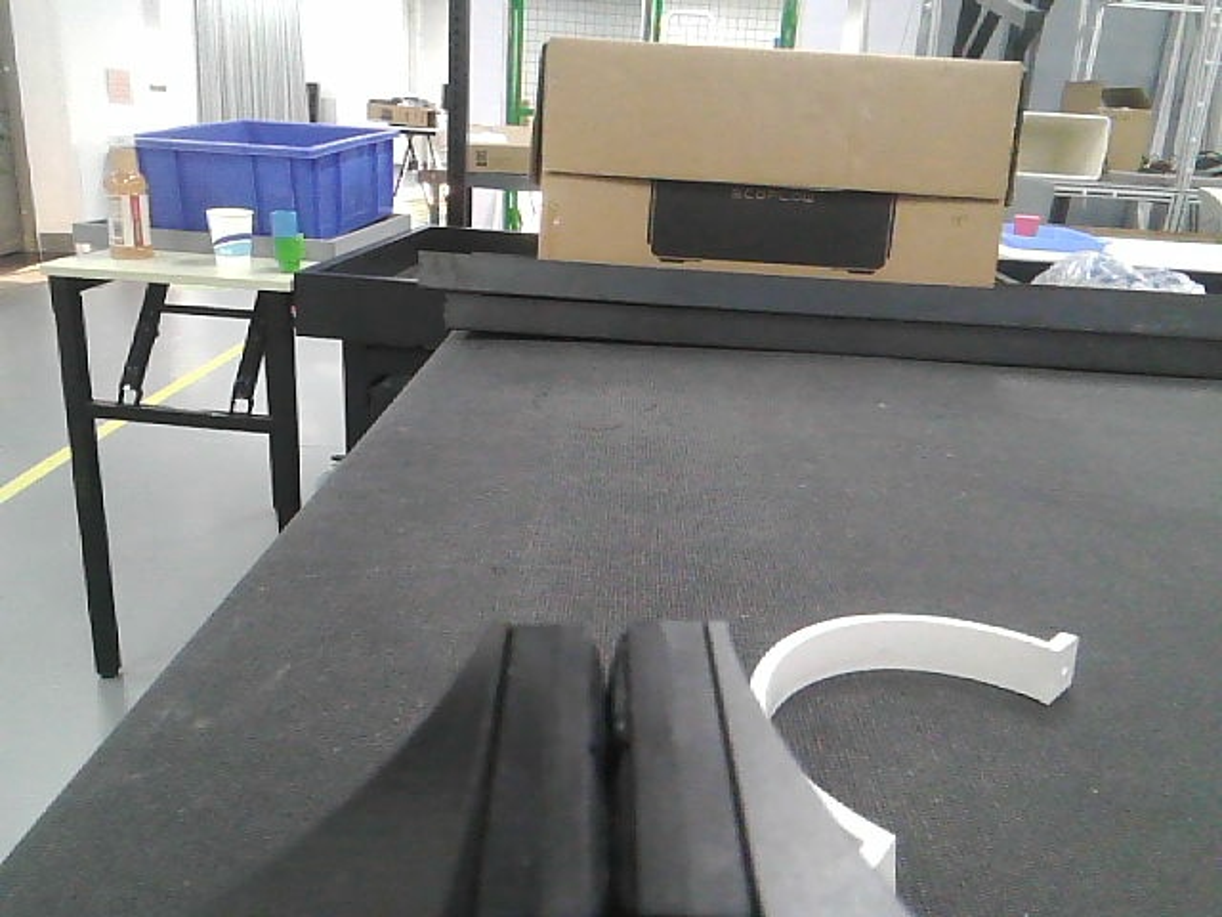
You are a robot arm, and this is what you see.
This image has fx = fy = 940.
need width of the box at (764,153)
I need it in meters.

0.212 meters

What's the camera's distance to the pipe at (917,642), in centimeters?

42.4 centimeters

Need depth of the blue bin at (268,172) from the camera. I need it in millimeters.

1508 millimeters

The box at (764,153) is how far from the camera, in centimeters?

93.6 centimeters

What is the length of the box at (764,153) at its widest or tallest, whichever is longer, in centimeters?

47.2 centimeters

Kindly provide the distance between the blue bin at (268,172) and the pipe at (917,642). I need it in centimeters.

135.8 centimeters

